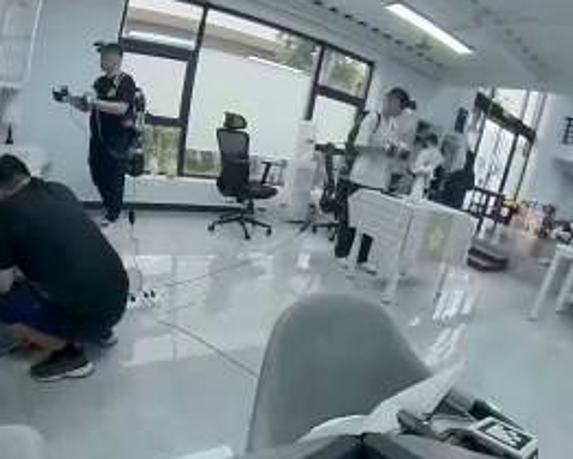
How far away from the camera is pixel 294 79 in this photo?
4.298m

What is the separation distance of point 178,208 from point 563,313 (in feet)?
14.408

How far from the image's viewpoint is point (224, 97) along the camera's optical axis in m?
4.015

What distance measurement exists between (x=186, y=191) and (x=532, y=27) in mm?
3999

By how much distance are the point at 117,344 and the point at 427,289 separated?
7.774 feet

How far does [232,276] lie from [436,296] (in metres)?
1.658

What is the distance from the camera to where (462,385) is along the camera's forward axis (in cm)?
143.0

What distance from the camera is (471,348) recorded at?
70.43 inches

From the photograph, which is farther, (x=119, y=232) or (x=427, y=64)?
(x=427, y=64)

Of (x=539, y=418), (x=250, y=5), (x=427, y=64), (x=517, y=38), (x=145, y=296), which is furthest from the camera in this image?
(x=427, y=64)

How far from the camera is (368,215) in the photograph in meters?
2.372

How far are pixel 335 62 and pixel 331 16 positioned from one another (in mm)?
669

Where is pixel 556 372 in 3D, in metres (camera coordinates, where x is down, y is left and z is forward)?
(0.903, -1.740, 1.561)

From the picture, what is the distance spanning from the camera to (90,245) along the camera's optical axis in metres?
1.182

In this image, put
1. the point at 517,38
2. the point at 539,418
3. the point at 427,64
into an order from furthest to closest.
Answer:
the point at 427,64 > the point at 517,38 > the point at 539,418

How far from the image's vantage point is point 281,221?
158.10 inches

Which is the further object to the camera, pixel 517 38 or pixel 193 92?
pixel 193 92

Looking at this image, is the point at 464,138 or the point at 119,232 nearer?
the point at 119,232

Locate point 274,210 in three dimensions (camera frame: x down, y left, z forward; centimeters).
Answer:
(-23.5, 15.3, 421.3)

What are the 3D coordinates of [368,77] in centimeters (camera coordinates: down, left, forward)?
(-228.9, -113.9, 468.7)

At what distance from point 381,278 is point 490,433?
2620 mm

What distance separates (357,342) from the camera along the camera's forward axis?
0.578 meters

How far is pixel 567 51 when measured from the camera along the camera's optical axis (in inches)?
101.85
